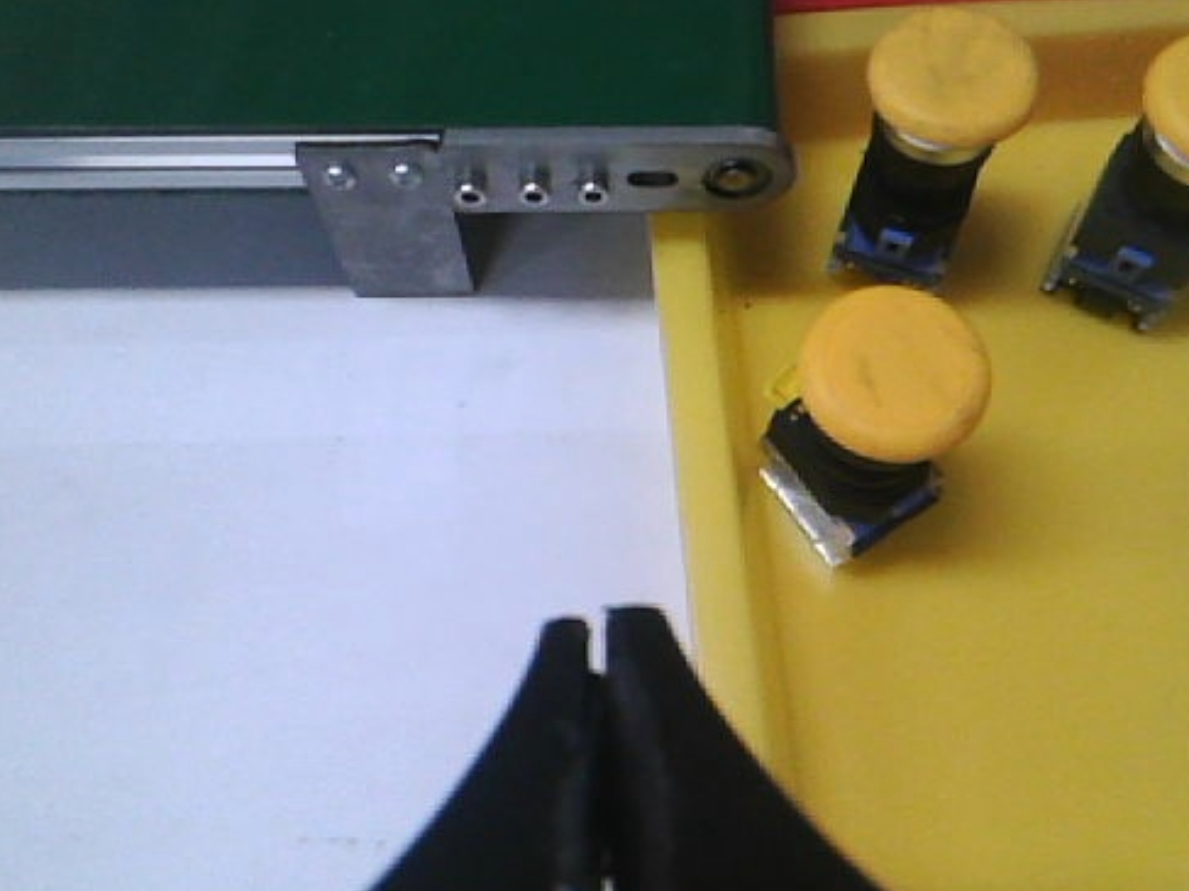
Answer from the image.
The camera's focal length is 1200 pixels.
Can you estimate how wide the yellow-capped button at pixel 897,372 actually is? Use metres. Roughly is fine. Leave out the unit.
0.04

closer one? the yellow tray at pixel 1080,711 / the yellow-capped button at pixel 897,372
yellow-capped button

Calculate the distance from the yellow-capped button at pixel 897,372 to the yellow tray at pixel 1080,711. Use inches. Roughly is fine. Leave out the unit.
4

